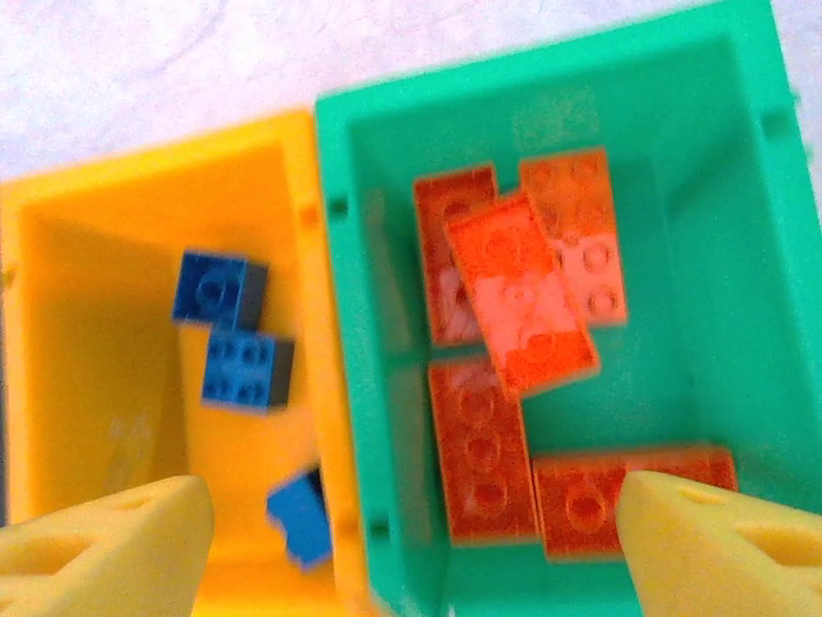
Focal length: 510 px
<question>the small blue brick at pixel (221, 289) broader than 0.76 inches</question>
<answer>Yes.</answer>
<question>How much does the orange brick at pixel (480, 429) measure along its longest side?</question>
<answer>2.6 inches.</answer>
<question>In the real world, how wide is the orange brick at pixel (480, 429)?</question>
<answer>1.2 inches.</answer>
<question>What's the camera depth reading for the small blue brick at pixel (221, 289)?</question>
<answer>8.6 inches.</answer>
